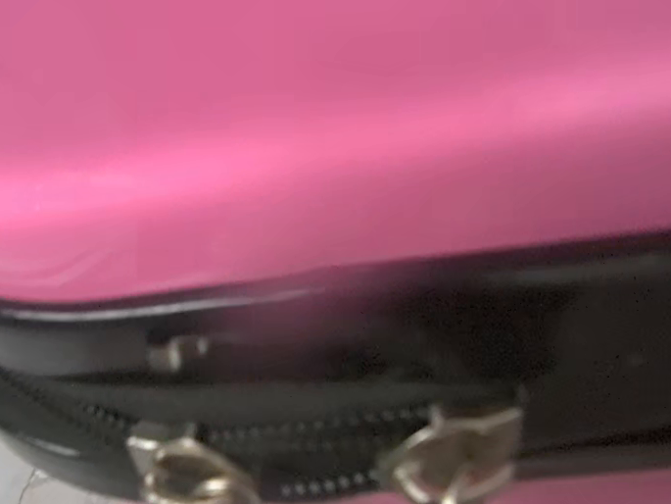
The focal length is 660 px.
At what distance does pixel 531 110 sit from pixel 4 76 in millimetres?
42

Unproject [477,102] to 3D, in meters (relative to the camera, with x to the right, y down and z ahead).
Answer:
(0.011, -0.011, 0.054)

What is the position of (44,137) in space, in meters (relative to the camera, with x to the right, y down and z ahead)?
(-0.026, -0.009, 0.055)

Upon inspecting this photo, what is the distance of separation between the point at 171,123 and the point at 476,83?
25 mm

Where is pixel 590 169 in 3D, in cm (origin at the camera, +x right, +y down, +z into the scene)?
(2.0, -0.6, 5.7)

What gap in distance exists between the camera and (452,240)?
61 mm

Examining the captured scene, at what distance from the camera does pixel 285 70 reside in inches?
2.03

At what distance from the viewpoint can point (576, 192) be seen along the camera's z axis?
0.058 m

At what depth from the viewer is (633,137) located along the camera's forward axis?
5.5cm

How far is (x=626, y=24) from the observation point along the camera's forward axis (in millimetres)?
51

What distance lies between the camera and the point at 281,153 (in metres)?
0.056

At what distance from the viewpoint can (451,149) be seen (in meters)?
0.055

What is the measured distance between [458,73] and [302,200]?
0.62 inches

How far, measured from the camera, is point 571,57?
5.2cm

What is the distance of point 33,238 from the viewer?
6.0cm
